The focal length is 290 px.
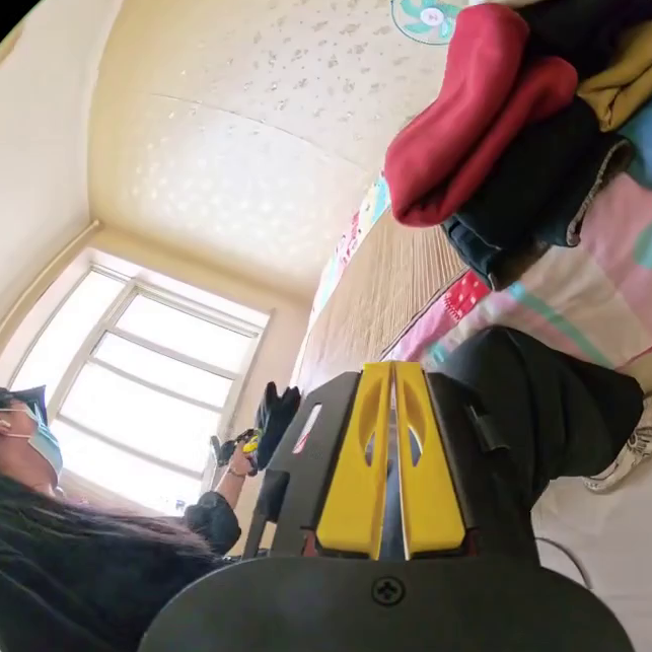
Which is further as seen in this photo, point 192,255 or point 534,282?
point 192,255

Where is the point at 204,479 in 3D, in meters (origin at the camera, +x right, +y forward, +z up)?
(-0.896, 1.745, -1.007)

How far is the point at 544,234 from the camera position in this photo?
24.3 cm

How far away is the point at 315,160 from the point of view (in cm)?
184.7

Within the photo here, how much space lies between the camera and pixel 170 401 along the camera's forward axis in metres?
2.058

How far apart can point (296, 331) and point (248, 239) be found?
893 mm

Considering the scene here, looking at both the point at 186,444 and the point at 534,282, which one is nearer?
the point at 534,282

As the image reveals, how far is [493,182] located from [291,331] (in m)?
2.372

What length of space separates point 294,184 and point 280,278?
0.904 metres

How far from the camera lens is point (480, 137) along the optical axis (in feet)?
0.695

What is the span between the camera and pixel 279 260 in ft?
8.291

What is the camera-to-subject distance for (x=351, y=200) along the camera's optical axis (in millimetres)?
2002

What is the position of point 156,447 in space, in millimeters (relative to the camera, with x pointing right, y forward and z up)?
(-1279, 1810, -810)

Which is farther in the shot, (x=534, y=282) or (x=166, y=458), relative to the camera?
(x=166, y=458)

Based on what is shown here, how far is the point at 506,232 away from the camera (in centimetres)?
25.2

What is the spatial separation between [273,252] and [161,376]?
53.96 inches

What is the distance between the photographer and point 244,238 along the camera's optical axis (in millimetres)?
2429

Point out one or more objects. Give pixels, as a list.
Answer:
- black pants (278, 413)
- window (144, 381)
